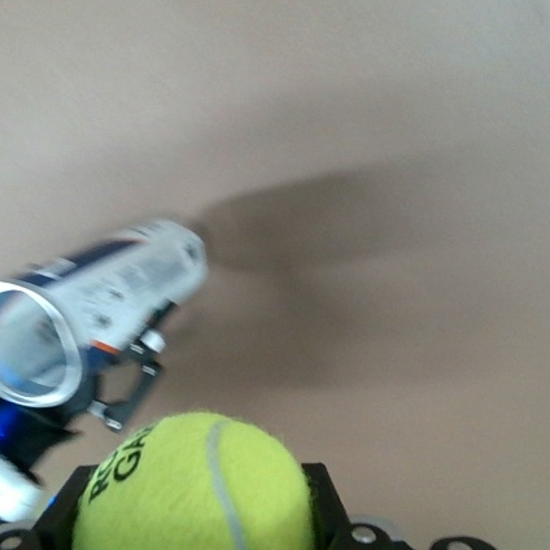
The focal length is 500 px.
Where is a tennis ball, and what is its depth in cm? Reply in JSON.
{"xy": [195, 519], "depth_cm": 11.8}
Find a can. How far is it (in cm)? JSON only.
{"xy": [42, 330], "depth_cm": 32.8}
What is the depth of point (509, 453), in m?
0.492
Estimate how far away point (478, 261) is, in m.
0.421
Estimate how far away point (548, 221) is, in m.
0.390
